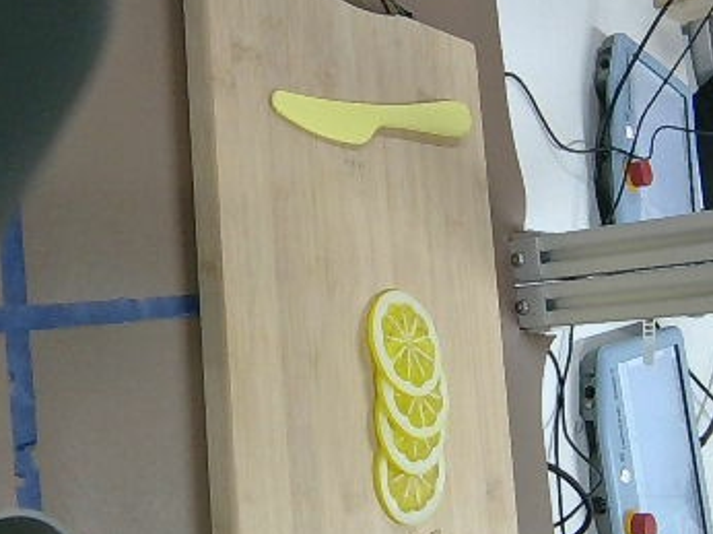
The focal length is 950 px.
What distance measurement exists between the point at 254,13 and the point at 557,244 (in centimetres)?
27.0

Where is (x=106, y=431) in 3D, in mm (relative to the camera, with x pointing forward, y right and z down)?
(393, -103, 68)

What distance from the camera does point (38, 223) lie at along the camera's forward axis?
0.38 m

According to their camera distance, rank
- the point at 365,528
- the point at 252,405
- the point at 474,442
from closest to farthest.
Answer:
the point at 252,405 → the point at 365,528 → the point at 474,442

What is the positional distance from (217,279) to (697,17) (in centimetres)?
104.4

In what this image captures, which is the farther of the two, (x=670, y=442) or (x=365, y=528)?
(x=670, y=442)

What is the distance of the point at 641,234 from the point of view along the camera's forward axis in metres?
0.59

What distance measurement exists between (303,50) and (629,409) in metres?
0.61

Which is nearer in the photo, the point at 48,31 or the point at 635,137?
the point at 48,31

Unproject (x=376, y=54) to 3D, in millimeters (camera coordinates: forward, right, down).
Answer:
(539, 11, -120)

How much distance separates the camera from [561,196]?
0.96 meters

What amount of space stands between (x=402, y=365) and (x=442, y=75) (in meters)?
0.19

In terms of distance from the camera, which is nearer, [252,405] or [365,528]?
[252,405]

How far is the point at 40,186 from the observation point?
1.255 ft

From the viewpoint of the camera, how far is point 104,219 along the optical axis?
405mm

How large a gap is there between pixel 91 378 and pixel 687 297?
36.2 centimetres

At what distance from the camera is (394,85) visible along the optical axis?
54.8cm

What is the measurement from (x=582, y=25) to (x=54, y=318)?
81.8 centimetres

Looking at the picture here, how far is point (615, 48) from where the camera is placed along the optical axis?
1.05 m

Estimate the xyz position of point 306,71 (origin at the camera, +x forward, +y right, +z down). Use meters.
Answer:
(0.490, -0.026, -0.101)

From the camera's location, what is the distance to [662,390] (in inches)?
40.31

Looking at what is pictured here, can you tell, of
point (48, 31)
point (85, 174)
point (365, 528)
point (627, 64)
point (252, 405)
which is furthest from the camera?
point (627, 64)

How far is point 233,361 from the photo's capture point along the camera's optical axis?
0.43m
